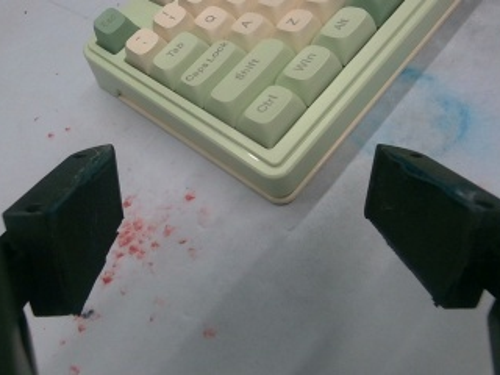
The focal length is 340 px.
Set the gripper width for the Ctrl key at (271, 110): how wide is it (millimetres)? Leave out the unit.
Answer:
22
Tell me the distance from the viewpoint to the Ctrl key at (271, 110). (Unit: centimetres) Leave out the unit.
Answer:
12.5
